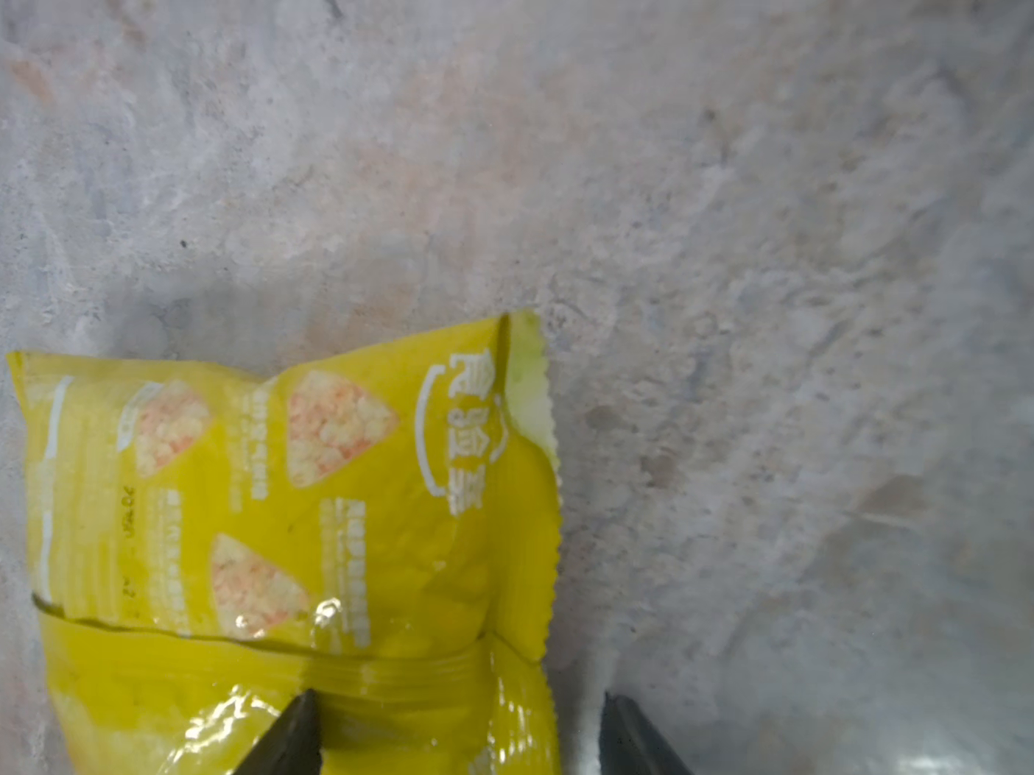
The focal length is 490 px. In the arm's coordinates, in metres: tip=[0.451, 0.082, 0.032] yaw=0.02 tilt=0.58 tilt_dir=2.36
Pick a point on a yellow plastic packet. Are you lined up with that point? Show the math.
Yellow plastic packet: pixel (319, 517)
Where the gripper would land: (455, 725)
Error right in the picture ~ -0.016 m
Error up in the picture ~ 0.039 m
Picture right, in the arm's axes = (cos(yaw), sin(yaw)) = (cos(0.02), sin(0.02)) = (1.000, 0.020)
Picture up, in the arm's axes = (-sin(yaw), cos(yaw)) = (-0.020, 1.000)
Move = error right * picture right + error up * picture up = -0.016 * (1.000, 0.020) + 0.039 * (-0.020, 1.000) = (-0.017, 0.039) m
New position = tip + move = (0.451, 0.082) + (-0.017, 0.039) = (0.434, 0.121) m
Length of the move = sqrt((-0.017)**2 + 0.039**2) = 0.043 m
Lined up (within 0.02 m)? 0.043 >= 0.02, so no
